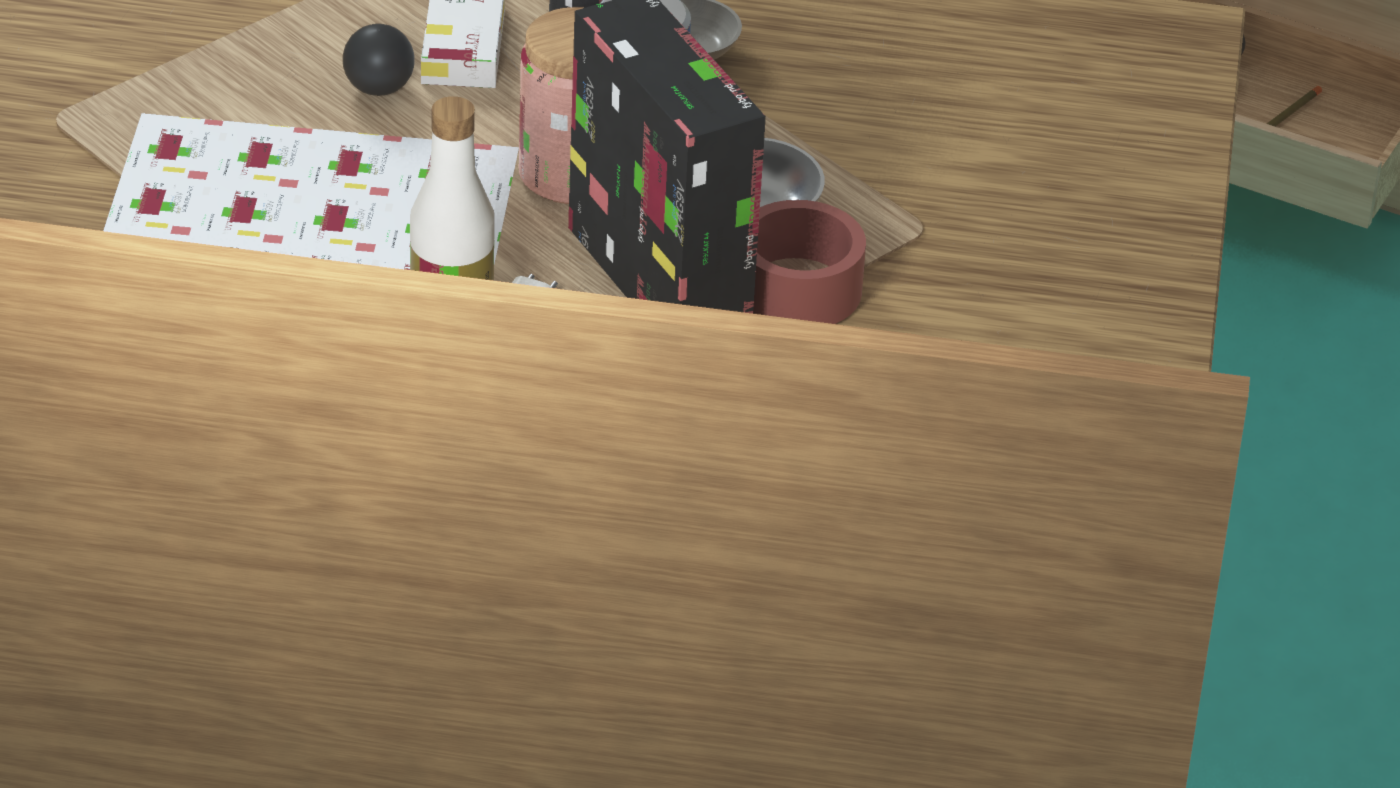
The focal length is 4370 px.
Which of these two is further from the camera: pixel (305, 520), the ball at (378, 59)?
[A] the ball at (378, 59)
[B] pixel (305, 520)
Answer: [A]
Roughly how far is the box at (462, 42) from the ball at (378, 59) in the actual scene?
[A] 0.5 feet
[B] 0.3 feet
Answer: [B]
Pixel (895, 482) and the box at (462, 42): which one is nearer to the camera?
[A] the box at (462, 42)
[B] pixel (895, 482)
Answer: [B]
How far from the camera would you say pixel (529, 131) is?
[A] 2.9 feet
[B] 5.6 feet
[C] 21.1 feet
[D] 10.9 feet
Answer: [D]
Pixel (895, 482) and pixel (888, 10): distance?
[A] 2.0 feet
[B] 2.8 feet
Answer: [B]
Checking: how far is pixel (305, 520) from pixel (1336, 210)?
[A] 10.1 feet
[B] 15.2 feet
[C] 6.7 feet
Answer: [C]
